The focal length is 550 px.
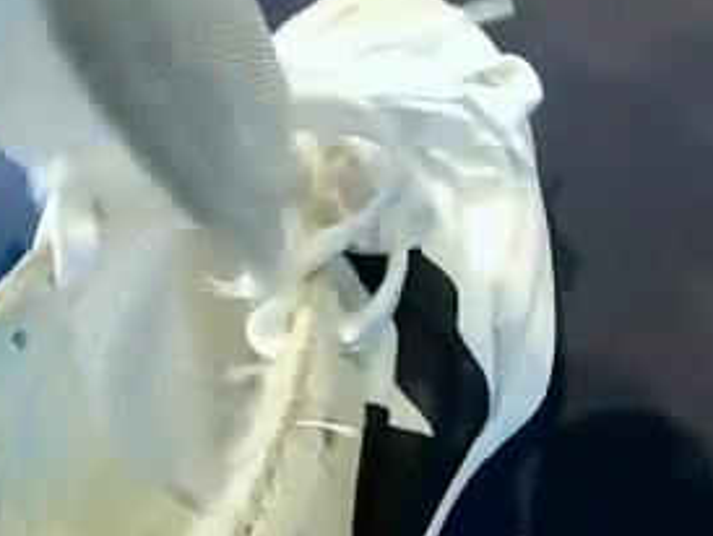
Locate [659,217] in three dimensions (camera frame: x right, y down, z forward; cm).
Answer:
(12.0, -2.7, 19.7)

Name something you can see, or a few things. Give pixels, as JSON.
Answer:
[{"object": "shoe", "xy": [165, 368]}]

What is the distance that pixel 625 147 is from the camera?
8.29 inches

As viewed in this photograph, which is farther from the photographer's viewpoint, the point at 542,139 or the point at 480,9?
the point at 480,9

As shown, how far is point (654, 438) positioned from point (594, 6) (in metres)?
0.20

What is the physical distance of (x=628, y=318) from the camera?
7.47 inches

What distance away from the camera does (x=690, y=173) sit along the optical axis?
0.20 meters

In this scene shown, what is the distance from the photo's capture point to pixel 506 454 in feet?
0.62

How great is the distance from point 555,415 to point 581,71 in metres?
0.15

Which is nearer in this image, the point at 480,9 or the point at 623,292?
the point at 623,292

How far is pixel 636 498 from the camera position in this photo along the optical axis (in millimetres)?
167

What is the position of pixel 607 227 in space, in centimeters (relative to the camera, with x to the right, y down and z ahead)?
(9.9, -2.1, 20.3)

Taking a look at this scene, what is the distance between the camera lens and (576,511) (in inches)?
6.82

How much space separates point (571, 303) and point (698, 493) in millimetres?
87

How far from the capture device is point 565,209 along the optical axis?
212 millimetres

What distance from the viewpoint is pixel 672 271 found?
0.619 feet

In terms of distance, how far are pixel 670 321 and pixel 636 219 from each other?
42 mm
